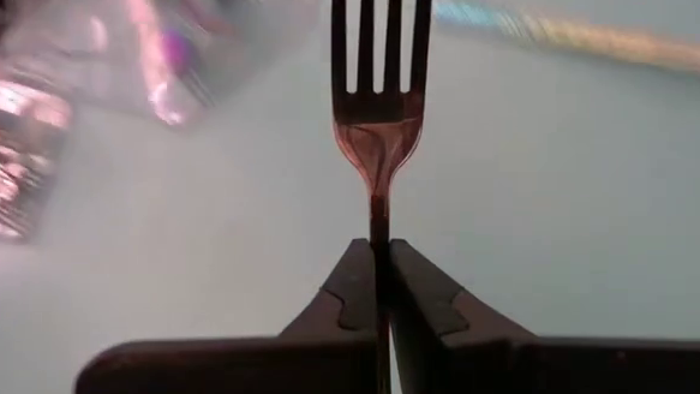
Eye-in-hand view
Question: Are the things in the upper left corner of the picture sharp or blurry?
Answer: They are blurry.

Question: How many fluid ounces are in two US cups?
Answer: There are 16 US fluid ounces in two US cups.

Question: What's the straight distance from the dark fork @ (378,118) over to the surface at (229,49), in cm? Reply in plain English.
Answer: Measured point to point, the dark fork @ (378,118) and the surface at (229,49) are 20.6 cm apart.

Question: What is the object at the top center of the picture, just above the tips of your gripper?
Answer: It is a fork.

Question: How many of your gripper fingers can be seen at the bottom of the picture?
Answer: Two of my gripper fingers can be seen.

